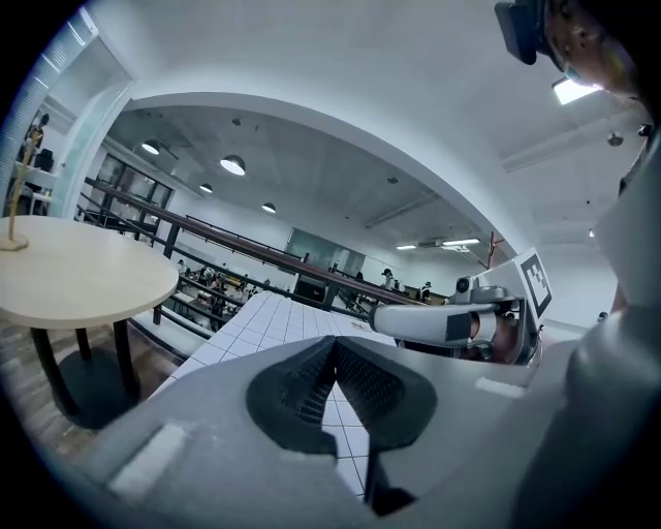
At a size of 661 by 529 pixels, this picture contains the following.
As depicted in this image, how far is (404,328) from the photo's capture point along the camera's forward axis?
117 millimetres

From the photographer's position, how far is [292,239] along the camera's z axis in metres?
5.523

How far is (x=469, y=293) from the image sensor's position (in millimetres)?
139

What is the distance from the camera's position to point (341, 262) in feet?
19.239

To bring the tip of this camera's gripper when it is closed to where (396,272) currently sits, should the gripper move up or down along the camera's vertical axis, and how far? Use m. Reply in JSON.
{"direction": "down", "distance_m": 0.333}

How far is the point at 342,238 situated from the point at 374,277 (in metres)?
1.934

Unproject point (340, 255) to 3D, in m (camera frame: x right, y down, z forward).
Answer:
(0.314, -0.264, 5.821)

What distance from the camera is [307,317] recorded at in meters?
0.724

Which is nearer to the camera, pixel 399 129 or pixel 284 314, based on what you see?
pixel 284 314

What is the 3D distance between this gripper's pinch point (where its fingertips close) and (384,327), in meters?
0.039

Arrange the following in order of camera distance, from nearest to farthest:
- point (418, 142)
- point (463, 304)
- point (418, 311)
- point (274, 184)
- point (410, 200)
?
1. point (418, 311)
2. point (463, 304)
3. point (418, 142)
4. point (410, 200)
5. point (274, 184)

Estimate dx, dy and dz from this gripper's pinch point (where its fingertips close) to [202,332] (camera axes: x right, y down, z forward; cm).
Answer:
(-95.3, 45.7, 78.6)

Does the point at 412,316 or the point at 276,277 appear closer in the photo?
the point at 412,316

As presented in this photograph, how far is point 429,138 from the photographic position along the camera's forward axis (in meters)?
1.104

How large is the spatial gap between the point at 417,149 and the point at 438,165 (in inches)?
9.77

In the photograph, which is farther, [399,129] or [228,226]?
[228,226]

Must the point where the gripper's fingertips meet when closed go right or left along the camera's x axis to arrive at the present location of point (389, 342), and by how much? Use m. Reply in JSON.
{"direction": "right", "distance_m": 0.304}

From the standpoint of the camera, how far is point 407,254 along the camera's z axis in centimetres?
614.6

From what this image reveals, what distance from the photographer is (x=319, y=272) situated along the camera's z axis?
39.69 inches

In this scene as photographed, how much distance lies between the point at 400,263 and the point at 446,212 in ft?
9.791

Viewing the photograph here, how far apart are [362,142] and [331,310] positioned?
4.530ft

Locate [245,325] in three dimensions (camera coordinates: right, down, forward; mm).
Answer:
(-276, 202, 440)

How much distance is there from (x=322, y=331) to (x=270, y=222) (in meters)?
5.468

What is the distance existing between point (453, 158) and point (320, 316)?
1898mm

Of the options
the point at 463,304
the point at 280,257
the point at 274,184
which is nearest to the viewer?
the point at 463,304

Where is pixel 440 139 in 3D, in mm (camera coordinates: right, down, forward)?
(1087, -1232, 1130)

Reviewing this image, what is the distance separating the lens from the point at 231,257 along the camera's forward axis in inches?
225.24
